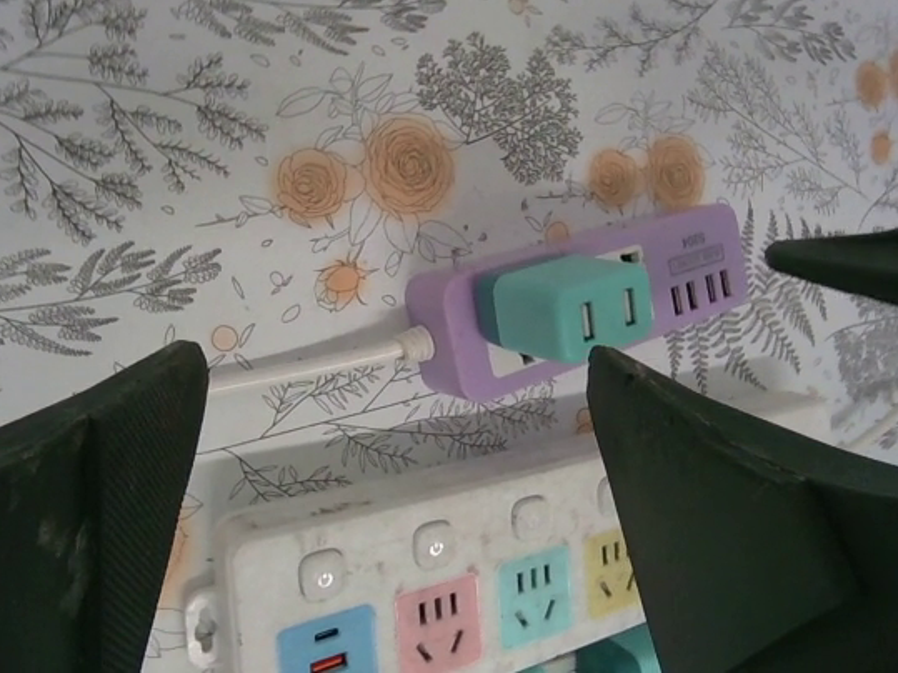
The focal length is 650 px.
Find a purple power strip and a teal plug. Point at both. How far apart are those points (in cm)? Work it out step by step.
Purple power strip: at (688, 249), depth ≈ 28.4 cm
Teal plug: at (558, 307), depth ≈ 19.8 cm
Offset in the image plane ≈ 8.3 cm
Depth offset = 28.4 - 19.8 = 8.6 cm
Distance = sqrt(offset in the image plane^2 + depth offset^2) = sqrt(8.3^2 + 8.6^2) = 12.0 cm
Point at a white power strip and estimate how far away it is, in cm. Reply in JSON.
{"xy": [473, 565], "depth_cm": 24.0}
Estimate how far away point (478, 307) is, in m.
0.236
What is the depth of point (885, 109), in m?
0.397
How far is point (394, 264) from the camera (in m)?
0.260
